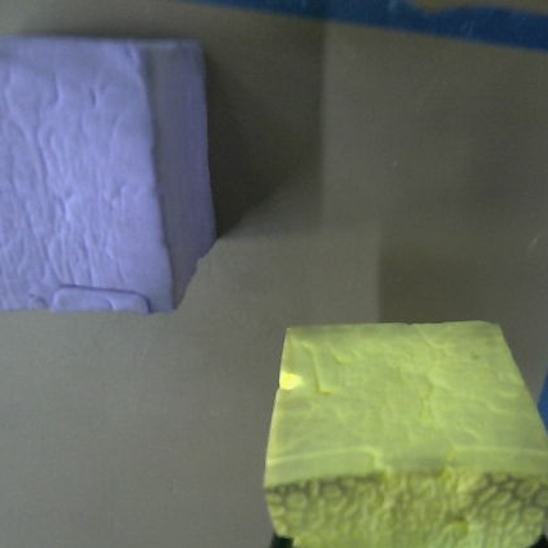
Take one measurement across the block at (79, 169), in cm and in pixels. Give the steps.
Real span ~ 6.2 cm
Opposite edges: (79, 39), (79, 309)
Span in the image = 309 - 39 = 270 px
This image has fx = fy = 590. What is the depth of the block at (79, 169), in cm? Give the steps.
Depth = focal length * real span / span in the image = 590 * 6.2 / 270 = 13.5 cm
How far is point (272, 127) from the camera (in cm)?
18.6
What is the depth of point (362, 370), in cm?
14.1
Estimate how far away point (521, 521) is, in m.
0.122
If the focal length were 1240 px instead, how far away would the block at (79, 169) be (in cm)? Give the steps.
Depth = focal length * real span / span in the image = 1240 * 6.2 / 270 = 28.5 cm
